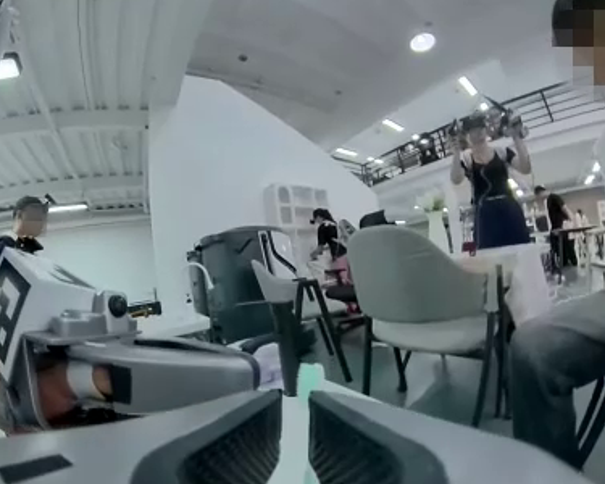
From where the camera is, is point (455, 296) the more distant one compared to point (352, 186)? Write 1 for yes and 0 for no.
=> 0
What distance separates point (192, 378) from the camera? Reply in plain English.
=> Seen from the camera, point (192, 378) lies at a depth of 0.11 m.
Camera distance of point (297, 171)? Reply in plain English.
=> Along the camera's viewing axis, point (297, 171) is 3.59 m out.
camera to point (199, 66) distance pls
Reply in plain English.
=> The depth at point (199, 66) is 4.14 m.
Which one is less deep in the scene, point (268, 218) or point (170, 121)? Reply in plain English.
=> Of point (170, 121) and point (268, 218), the one nearer the lens is point (170, 121).
Tell me the distance between point (297, 171) and point (170, 121). Reply in plain English.
=> As the crow flies, point (297, 171) to point (170, 121) is 1.96 m.
How far do you reckon point (199, 66) is from point (352, 186)? Reply in plain English.
=> The vector from point (199, 66) to point (352, 186) has a length of 3.81 m.
